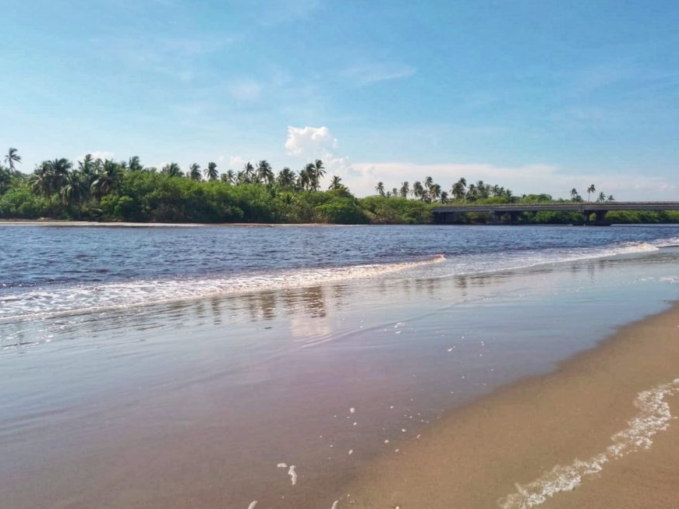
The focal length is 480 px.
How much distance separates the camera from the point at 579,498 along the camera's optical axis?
2.88 meters

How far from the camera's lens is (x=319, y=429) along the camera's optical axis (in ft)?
12.8

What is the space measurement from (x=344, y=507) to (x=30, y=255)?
2661cm

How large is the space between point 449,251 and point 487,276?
16529 mm

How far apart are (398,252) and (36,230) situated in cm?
4811

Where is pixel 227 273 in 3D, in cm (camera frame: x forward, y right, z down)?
(1812, -427, 72)

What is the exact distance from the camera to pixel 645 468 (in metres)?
3.21

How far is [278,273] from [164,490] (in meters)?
15.4

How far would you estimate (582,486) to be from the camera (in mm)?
3005

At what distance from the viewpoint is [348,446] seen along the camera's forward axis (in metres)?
3.61

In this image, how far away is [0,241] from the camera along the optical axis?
3545cm

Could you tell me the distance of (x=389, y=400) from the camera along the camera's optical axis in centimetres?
456

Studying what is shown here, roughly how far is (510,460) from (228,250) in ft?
92.4

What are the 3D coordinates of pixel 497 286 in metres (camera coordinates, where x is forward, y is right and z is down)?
(13.19, 4.31, 0.88)

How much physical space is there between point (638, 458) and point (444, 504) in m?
1.53

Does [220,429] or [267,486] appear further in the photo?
[220,429]

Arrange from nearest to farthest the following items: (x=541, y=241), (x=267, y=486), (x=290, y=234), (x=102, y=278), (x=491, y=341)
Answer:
(x=267, y=486), (x=491, y=341), (x=102, y=278), (x=541, y=241), (x=290, y=234)

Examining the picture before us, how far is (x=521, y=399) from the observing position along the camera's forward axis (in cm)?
454

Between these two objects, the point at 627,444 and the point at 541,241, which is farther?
the point at 541,241

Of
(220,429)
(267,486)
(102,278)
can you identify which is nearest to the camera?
(267,486)

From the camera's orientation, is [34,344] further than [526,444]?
Yes

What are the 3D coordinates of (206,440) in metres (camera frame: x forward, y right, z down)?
(3.76, -1.05, 1.47)

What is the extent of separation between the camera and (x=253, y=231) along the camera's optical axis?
69.2 meters
